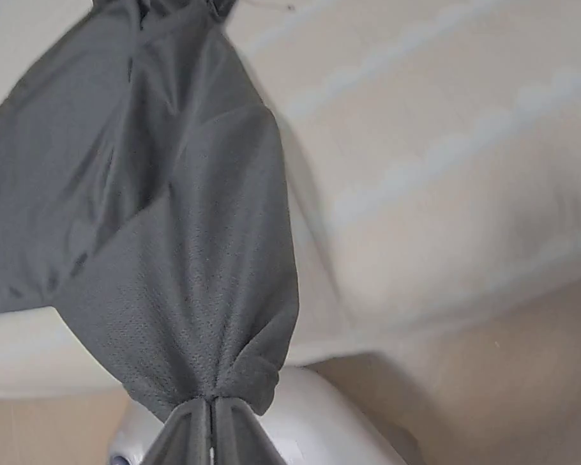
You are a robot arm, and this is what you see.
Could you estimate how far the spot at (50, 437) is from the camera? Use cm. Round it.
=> 71 cm.
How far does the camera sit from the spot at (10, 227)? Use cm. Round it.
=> 28 cm.
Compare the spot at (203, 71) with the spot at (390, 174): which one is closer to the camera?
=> The spot at (390, 174).
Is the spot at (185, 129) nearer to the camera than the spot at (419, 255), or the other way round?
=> The spot at (419, 255).
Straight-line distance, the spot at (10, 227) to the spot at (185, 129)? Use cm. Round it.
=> 25 cm.
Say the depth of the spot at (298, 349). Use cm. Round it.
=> 21 cm.
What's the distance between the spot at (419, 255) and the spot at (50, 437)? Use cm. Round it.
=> 111 cm.
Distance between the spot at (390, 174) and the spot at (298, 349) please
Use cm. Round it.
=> 12 cm.
